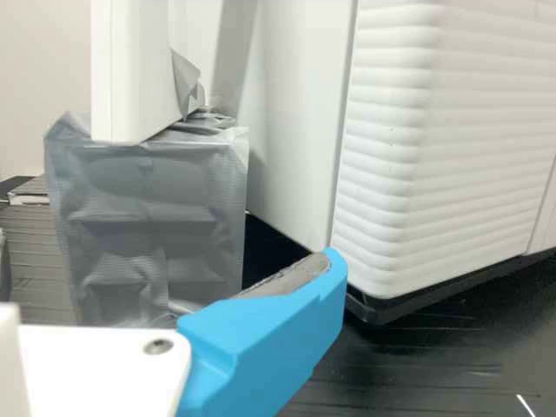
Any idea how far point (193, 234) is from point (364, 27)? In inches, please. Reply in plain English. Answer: Point (193, 234) and point (364, 27) are 5.1 in apart.
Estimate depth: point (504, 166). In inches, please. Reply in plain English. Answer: The estimated depth of point (504, 166) from the camera is 7.7 in.
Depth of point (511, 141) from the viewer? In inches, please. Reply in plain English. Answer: Judging by eye, point (511, 141) is 7.5 in from the camera.
